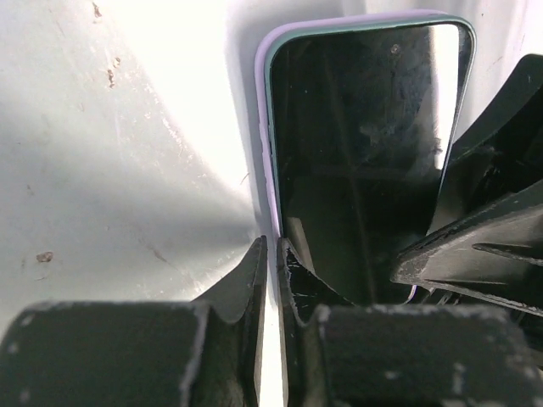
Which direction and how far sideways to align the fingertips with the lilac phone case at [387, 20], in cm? 4.2 centimetres to the right
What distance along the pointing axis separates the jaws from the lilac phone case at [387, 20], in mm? 42 millimetres
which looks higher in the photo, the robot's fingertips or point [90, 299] the robot's fingertips
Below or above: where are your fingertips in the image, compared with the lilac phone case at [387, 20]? below
